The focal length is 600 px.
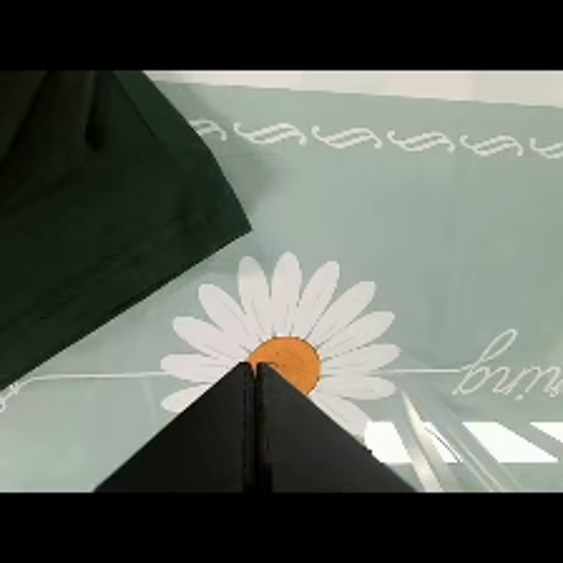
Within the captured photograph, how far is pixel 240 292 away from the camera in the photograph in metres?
0.280

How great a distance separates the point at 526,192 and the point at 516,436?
134 millimetres

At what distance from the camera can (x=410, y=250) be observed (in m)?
0.286

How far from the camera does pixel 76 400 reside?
28.5 centimetres

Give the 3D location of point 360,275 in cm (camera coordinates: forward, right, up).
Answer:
(28.6, 4.6, 0.8)

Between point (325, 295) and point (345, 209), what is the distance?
41 millimetres

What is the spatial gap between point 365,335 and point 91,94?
16.5cm

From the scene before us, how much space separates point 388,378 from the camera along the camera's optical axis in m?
0.306

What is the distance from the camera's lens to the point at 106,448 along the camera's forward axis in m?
0.295

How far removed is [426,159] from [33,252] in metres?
0.177

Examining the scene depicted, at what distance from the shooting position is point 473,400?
318mm

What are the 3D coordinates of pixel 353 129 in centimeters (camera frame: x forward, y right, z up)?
(26.4, 4.0, 7.1)

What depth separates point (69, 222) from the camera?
0.835 ft

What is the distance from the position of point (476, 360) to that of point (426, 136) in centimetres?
11.9

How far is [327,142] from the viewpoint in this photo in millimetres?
264

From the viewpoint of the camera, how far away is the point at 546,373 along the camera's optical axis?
320mm

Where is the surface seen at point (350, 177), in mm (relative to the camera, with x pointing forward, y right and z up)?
(271, 39, 51)
